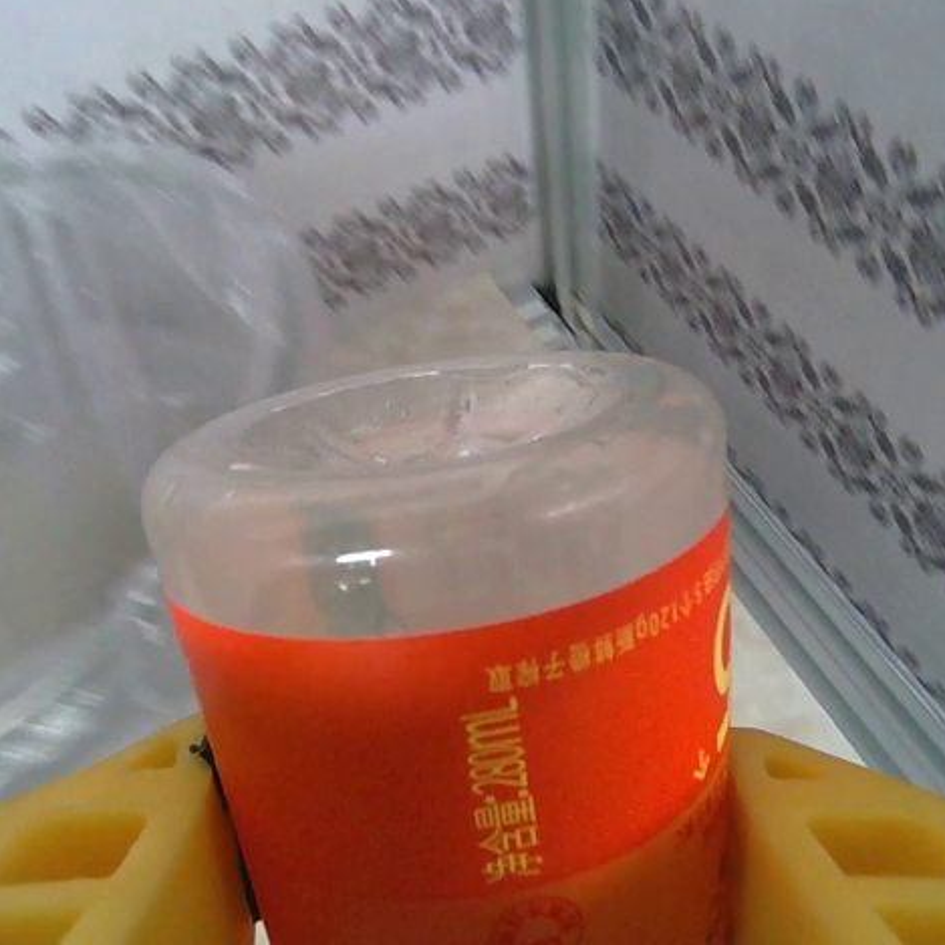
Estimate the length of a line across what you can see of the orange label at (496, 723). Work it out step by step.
Actual span: about 4.9 cm
Edges: (220, 769), (729, 685)
Span in pixels = sqrt((729 - 220)^2 + (769 - 685)^2) = 516 px
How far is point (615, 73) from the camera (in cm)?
49.5
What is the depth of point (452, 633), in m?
0.060
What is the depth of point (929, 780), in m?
0.427
